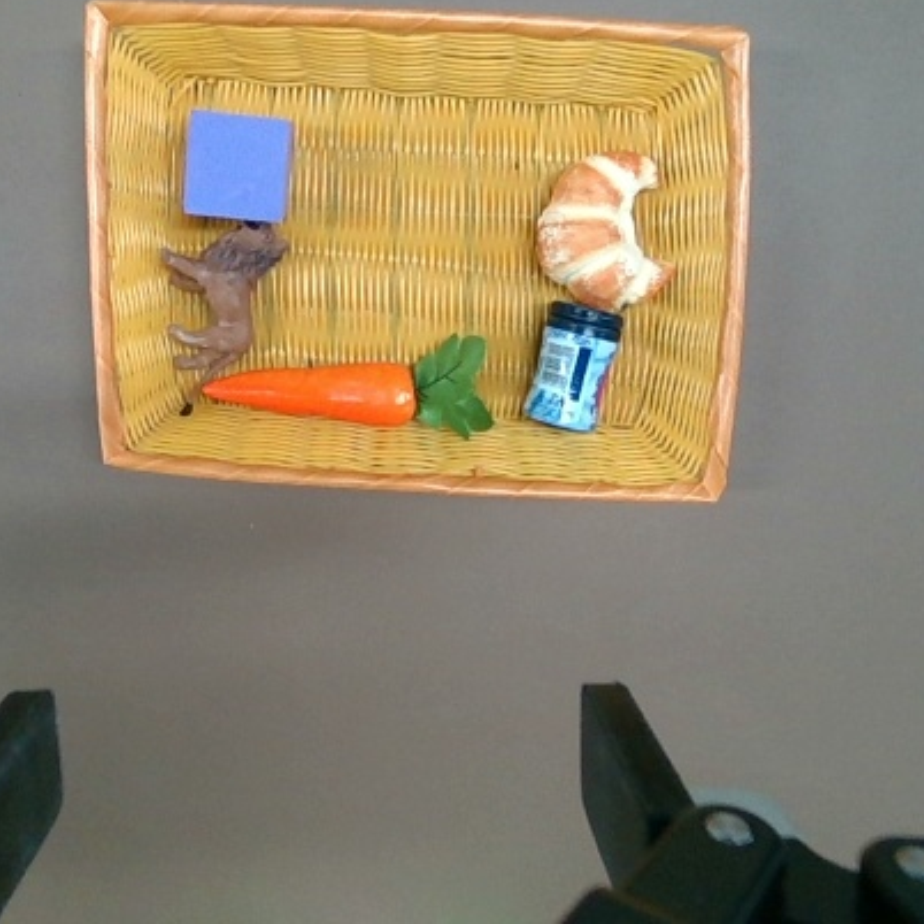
Give the straight-line distance between the yellow tray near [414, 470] and the tool tip. Measure in cm. A rough figure will do.

40 cm

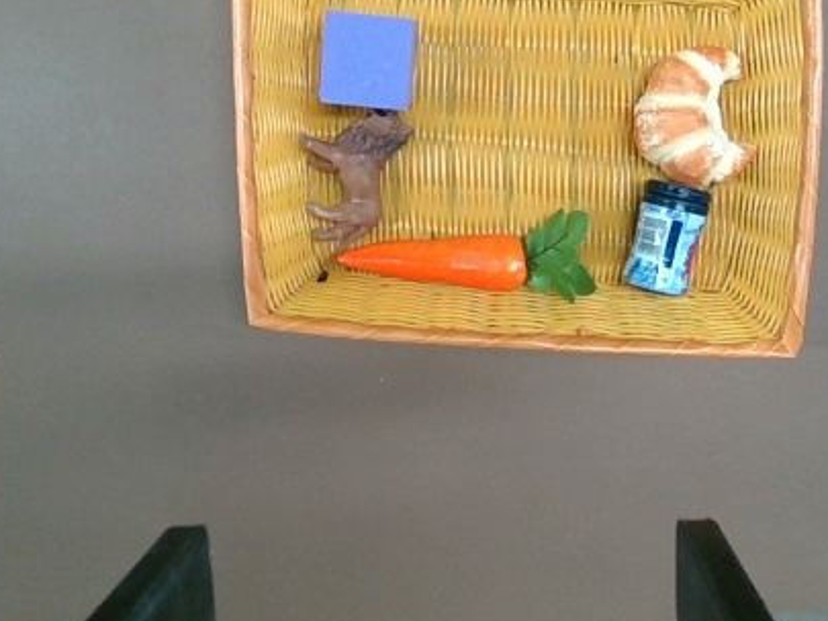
Give the straight-line distance between the purple cube and the tool tip. Measure in cm. A rough figure will do.

42 cm

